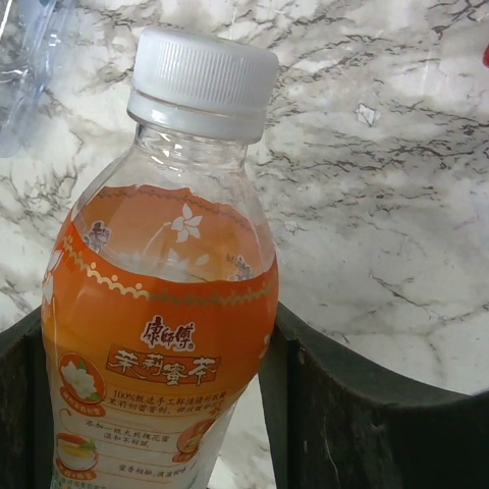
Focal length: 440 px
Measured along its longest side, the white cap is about 3.1 centimetres.
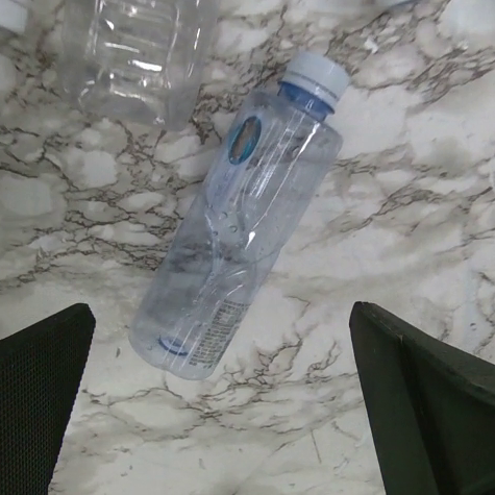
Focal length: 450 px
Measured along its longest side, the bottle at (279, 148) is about 17.7 centimetres.
